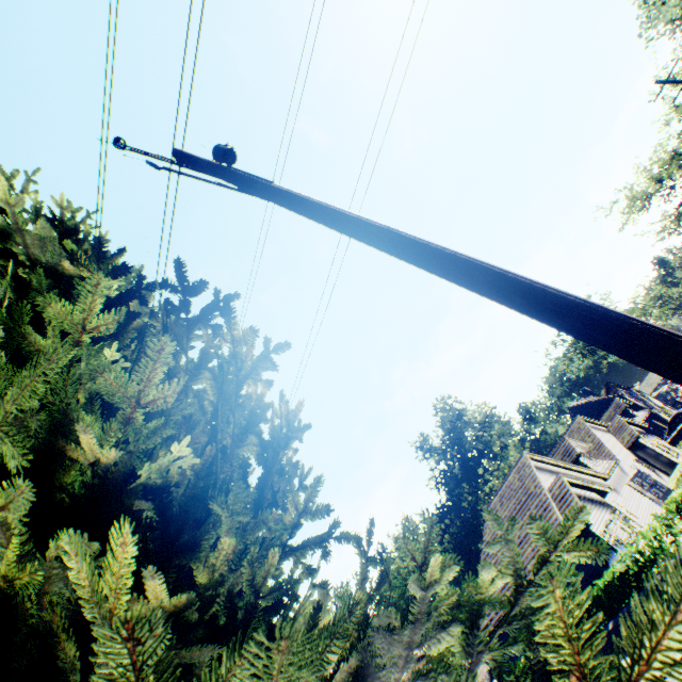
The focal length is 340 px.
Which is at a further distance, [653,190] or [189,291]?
[653,190]

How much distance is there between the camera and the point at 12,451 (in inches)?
42.2

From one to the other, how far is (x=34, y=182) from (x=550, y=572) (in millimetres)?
6988

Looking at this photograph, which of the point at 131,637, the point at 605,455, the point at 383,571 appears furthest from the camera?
the point at 605,455

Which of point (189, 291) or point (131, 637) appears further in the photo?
point (189, 291)

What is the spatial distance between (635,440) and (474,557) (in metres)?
49.0

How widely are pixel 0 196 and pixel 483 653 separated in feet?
16.1

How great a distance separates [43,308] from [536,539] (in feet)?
9.98

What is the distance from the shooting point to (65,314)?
2139 mm

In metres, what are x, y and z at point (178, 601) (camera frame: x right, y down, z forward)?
(-0.61, 0.98, 1.28)

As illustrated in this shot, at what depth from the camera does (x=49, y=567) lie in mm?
1094

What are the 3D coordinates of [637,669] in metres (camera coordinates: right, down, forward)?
(0.57, 0.63, 0.65)

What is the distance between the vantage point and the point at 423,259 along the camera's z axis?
247cm

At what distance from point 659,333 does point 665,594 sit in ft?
4.49

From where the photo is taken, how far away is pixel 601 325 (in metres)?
1.73

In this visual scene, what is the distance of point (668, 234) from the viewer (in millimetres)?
54688

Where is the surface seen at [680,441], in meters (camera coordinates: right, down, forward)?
(34.93, 10.36, 35.09)

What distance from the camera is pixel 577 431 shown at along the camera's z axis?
109 ft

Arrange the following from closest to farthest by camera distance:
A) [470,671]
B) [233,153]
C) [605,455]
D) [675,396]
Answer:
[470,671]
[233,153]
[605,455]
[675,396]

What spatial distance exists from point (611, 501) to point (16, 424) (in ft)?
99.0

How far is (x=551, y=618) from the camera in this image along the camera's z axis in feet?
2.52

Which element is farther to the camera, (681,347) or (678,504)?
(678,504)

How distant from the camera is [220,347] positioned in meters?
3.20
